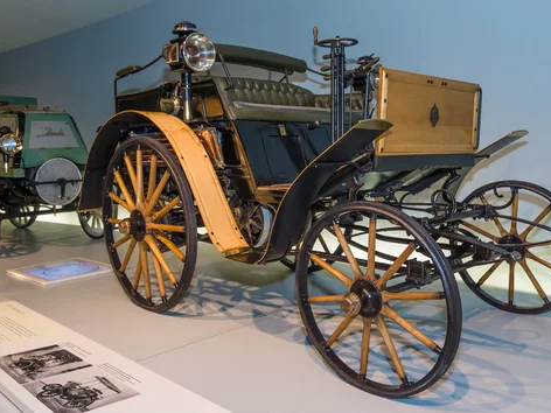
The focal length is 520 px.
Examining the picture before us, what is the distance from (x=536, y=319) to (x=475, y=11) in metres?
1.85

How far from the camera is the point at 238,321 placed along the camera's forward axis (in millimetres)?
2608

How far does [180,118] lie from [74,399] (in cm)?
156

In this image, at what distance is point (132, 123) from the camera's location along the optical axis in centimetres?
297

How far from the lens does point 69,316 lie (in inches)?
108

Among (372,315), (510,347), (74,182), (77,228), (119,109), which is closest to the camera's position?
(372,315)

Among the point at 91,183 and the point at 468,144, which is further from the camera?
the point at 91,183

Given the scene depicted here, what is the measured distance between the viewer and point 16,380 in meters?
1.86

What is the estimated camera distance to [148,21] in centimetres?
530

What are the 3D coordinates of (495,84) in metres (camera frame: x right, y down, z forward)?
(1.33, -0.74, 3.14)

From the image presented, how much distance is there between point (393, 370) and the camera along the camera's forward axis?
79.3 inches

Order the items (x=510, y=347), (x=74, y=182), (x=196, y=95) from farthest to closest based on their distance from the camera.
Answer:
(x=74, y=182)
(x=196, y=95)
(x=510, y=347)

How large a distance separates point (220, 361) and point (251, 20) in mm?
3126

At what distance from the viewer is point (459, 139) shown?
2.32 meters

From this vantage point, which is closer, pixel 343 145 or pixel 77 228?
pixel 343 145

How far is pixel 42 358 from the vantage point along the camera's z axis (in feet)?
6.76

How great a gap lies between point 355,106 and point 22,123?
9.82 ft

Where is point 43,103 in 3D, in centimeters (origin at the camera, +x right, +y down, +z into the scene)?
(-312, -139, 716)

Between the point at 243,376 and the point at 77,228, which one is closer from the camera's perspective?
the point at 243,376

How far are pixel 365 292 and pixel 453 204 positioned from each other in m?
0.63

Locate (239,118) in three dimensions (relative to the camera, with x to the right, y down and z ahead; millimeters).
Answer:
(-171, -424, 2529)

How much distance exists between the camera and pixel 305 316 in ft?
6.64

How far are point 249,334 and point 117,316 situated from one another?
2.46ft
